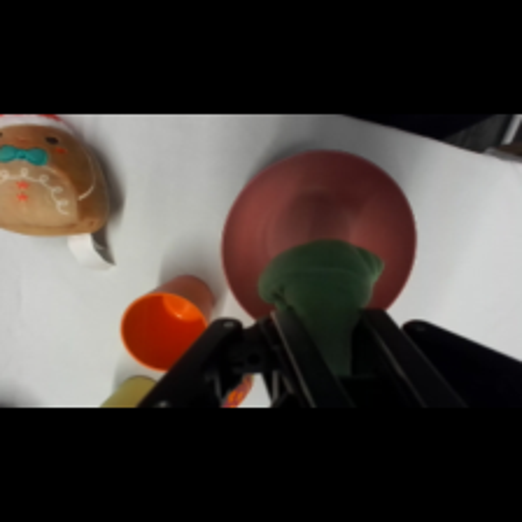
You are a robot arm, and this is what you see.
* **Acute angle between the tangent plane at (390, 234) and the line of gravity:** 23 degrees
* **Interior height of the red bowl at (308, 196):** 2.2 inches
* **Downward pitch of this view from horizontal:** 76 degrees
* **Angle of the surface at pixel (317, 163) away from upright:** 22 degrees
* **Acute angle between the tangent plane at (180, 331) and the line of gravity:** 13 degrees
